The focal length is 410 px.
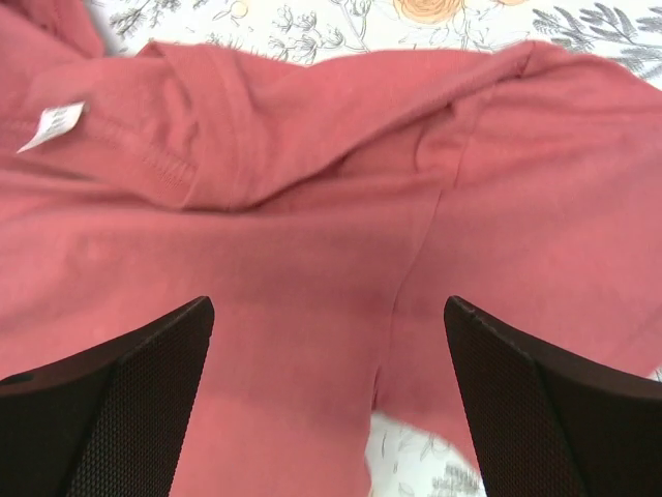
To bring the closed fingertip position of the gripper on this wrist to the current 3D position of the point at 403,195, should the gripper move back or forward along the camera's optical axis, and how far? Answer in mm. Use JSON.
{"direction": "forward", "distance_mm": 58}

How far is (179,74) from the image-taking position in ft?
0.693

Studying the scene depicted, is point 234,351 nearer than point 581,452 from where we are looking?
No

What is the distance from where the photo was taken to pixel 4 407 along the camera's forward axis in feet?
0.180

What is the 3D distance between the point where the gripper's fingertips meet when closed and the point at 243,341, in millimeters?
86

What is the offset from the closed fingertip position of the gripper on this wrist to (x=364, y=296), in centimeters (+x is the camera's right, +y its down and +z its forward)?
(1.9, 0.3, 6.2)

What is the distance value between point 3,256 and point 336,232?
0.607 ft

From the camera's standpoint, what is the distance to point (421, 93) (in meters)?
0.204

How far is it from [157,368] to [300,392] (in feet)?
0.415

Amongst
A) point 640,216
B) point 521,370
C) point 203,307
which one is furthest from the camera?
point 640,216

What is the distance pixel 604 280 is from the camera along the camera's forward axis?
0.667ft

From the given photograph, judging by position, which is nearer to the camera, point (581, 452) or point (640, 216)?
point (581, 452)

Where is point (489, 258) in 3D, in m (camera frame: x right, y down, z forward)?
(0.081, 0.003, 0.206)

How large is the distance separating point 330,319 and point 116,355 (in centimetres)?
13.3

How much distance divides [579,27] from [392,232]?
0.446ft

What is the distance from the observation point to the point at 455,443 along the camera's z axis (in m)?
0.213

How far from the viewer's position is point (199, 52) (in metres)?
0.210

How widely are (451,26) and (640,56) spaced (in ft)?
0.305

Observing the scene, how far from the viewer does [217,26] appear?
0.209m

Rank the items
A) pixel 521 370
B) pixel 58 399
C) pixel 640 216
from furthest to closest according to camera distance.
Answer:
pixel 640 216 > pixel 521 370 > pixel 58 399

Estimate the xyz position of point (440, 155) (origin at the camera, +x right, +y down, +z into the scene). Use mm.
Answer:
(55, -49, 205)

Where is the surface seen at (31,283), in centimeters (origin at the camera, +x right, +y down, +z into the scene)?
(-16.6, 1.7, 22.2)

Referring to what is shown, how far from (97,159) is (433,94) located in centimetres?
18.0

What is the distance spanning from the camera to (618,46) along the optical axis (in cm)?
19.7

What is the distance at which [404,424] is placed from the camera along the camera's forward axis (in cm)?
21.4

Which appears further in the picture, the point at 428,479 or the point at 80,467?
the point at 428,479

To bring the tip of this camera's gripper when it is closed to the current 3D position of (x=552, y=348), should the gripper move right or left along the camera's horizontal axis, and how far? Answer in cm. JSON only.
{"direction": "right", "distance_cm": 5.3}
